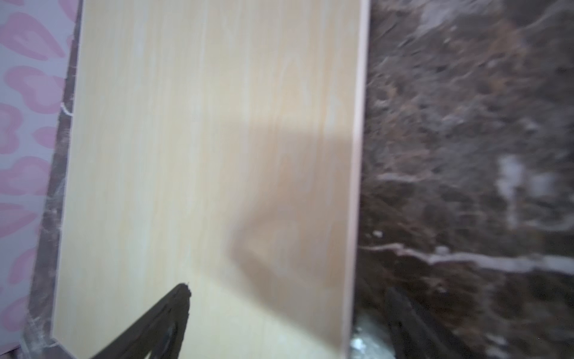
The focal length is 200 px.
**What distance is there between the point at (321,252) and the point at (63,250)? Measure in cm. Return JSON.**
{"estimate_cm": 30.6}

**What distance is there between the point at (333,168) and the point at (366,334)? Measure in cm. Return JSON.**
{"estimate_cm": 8.1}

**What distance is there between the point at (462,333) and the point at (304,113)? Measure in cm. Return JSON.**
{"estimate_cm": 12.0}

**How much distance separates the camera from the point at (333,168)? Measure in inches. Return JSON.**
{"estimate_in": 4.3}

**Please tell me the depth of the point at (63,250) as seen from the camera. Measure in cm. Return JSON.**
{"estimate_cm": 23.2}

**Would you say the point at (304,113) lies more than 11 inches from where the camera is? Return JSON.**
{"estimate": false}

